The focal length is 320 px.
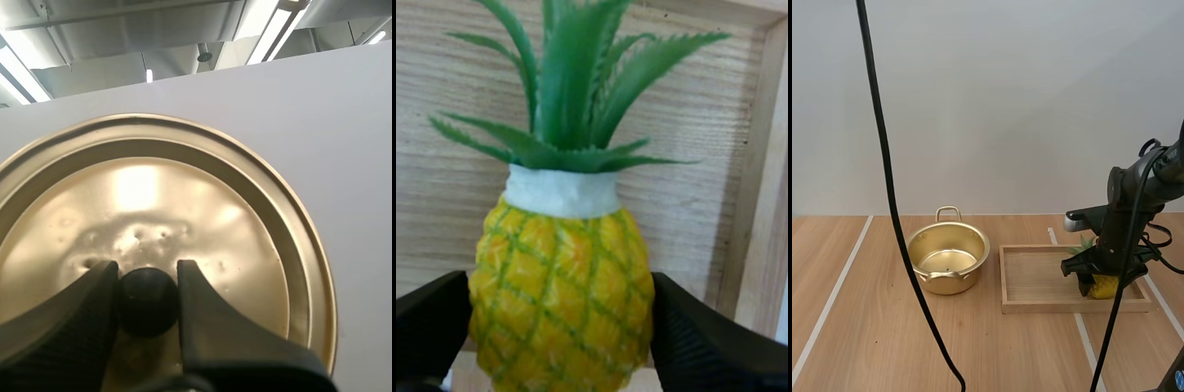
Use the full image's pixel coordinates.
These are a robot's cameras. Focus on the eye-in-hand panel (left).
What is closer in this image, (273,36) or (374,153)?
(374,153)

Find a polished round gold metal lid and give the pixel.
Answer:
(161,197)

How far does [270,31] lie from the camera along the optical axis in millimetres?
2136

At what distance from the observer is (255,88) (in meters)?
0.465

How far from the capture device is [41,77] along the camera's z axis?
9.018 feet

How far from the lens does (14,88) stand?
2384 millimetres

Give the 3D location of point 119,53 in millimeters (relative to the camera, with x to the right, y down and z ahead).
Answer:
(-585, -1092, 2395)

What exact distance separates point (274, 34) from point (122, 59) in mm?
1400

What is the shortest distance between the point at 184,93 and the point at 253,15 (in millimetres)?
2017

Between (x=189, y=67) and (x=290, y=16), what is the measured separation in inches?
42.26

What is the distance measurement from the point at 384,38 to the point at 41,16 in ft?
9.511

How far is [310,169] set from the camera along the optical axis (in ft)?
1.366

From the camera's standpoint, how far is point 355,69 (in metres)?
0.484

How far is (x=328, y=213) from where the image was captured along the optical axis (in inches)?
15.88

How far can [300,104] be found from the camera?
17.92 inches

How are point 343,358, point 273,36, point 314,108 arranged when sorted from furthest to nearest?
point 273,36 → point 314,108 → point 343,358

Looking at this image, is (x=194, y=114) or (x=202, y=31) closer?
(x=194, y=114)

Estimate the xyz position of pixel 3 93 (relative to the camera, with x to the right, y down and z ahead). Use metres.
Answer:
(-1.781, -0.950, 2.838)
